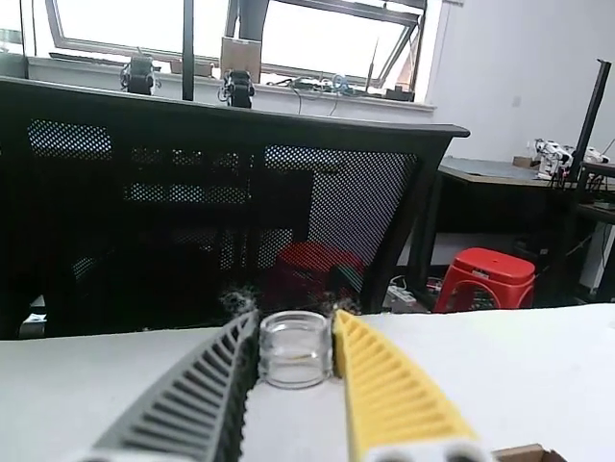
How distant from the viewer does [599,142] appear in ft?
8.018

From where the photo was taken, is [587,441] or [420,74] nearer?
[587,441]

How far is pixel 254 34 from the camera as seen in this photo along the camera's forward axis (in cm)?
211.1

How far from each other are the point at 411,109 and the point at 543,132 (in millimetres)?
868

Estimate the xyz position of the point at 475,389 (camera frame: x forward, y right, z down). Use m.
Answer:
(0.334, 0.128, 0.119)

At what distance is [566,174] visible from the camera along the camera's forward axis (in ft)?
6.223

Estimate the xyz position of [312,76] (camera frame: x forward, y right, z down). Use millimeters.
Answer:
(2288, 22, -825)

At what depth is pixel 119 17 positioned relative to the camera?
2.030m

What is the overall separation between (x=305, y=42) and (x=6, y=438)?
2278 mm

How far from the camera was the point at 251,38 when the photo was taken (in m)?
2.123

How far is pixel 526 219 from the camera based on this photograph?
230.4 cm

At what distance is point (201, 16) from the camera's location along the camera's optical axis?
2110 millimetres

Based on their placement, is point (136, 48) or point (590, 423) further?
point (136, 48)

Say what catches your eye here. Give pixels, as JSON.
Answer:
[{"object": "clear bottle", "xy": [295, 349]}]

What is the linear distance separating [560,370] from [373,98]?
2.140m

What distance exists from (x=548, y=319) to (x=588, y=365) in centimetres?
7.8

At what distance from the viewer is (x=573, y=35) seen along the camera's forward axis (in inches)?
96.31

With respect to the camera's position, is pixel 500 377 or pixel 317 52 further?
pixel 317 52
